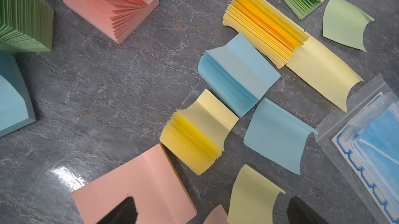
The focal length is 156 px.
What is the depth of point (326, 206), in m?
0.194
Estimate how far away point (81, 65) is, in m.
0.186
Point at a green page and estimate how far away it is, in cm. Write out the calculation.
Position in the image: (345, 21)
Endpoints: (323, 14), (364, 29)
Size in the image = sqrt((364 - 323)^2 + (29 - 14)^2) = 44 px
Real size: about 8.1 cm
Depth = focal length * real size / size in the image = 156 * 8.1 / 44 = 28.7 cm
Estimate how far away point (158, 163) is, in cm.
16.3
